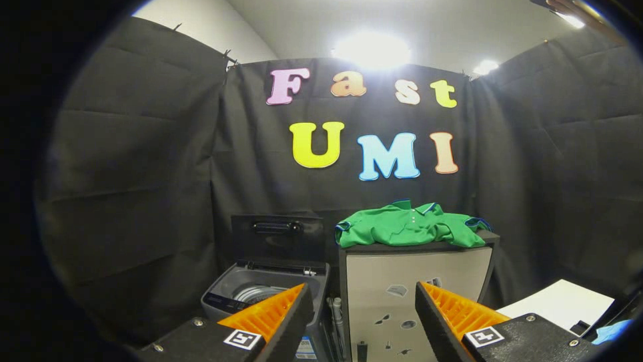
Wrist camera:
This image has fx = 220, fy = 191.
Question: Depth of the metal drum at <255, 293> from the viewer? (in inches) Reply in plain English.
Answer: 26.8 inches.

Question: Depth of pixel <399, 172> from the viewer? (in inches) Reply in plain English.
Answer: 47.0 inches.

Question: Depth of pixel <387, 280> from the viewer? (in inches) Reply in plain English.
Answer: 16.4 inches.

